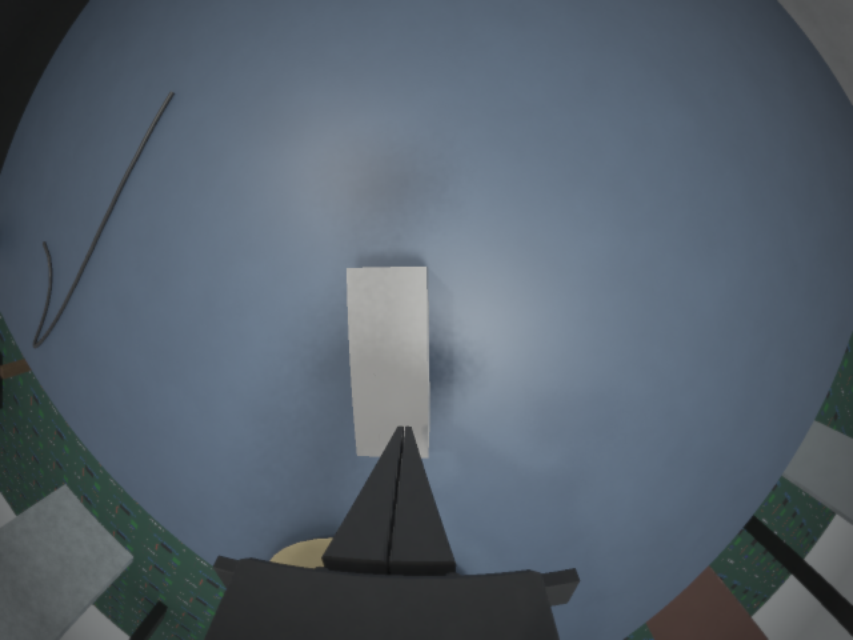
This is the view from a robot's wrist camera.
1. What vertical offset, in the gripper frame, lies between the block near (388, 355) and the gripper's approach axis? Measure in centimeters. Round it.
up 3 cm
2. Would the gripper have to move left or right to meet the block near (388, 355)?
left
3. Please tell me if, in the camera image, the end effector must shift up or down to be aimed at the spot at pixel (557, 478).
down
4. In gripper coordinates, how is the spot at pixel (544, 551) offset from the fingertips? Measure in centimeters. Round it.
right 12 cm, down 18 cm, forward 5 cm
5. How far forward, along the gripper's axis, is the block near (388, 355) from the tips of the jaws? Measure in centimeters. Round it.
4 cm
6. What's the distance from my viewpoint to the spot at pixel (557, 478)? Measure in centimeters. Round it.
26 cm
